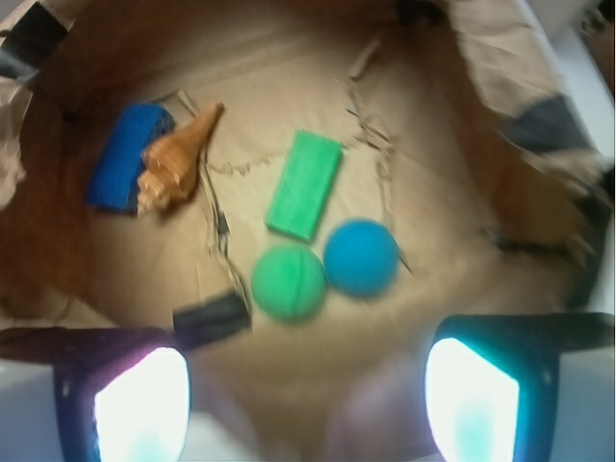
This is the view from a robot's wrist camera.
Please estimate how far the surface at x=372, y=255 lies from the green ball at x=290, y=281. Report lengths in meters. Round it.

0.05 m

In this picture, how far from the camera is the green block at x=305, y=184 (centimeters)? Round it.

19 cm

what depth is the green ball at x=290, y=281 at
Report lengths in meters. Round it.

0.17 m

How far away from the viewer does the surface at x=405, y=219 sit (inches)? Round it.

8 in

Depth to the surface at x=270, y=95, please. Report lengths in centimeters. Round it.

21 cm

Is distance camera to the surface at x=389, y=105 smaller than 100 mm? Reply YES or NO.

NO

